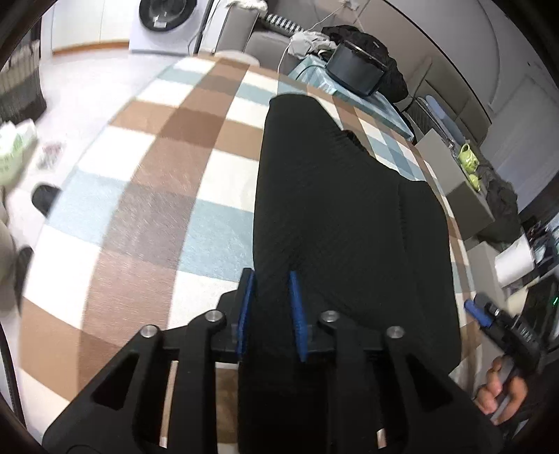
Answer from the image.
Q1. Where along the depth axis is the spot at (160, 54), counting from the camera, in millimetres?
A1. 1349

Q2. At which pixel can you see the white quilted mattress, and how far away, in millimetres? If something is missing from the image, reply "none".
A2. none

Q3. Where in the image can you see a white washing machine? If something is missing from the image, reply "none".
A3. none

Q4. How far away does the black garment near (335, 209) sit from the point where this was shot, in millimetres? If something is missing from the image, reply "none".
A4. 199

